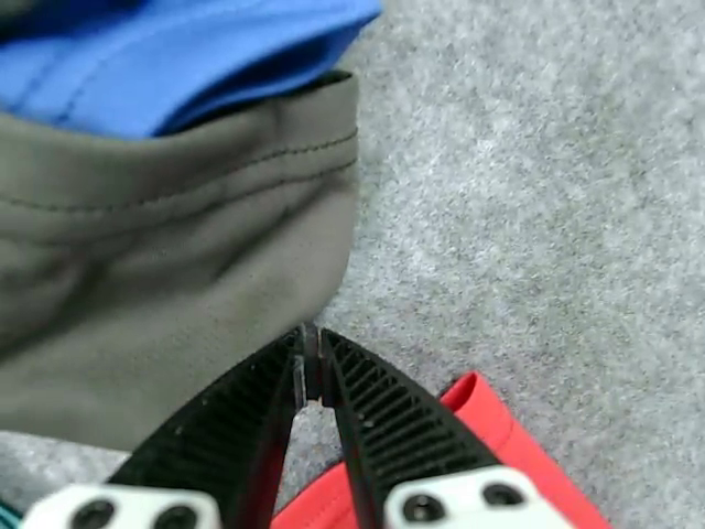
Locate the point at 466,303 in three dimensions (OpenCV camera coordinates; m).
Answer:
(0.039, 0.014, 0.153)

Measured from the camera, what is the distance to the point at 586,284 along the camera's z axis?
15.7cm

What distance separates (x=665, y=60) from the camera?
5.59 inches

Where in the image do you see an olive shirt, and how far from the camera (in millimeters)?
(155, 266), 100 millimeters

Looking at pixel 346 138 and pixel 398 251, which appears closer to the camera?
pixel 346 138

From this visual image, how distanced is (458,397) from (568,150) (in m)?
0.08

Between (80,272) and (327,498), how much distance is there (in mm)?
105

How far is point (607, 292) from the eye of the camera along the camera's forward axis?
158mm

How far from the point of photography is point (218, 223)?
0.10m

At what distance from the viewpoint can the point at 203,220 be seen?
98mm

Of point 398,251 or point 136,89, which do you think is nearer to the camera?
point 136,89

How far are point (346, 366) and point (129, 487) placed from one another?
5.3cm

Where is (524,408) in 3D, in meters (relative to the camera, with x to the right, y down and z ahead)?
(0.061, 0.049, 0.165)

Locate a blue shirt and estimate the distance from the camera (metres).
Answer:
(166, 56), 0.075 metres

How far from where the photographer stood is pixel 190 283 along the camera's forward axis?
0.11 meters

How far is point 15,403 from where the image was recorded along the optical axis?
0.344ft

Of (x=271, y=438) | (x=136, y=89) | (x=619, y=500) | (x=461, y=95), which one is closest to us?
(x=136, y=89)

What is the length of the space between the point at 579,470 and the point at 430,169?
119 millimetres

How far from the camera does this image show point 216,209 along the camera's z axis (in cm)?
9.8
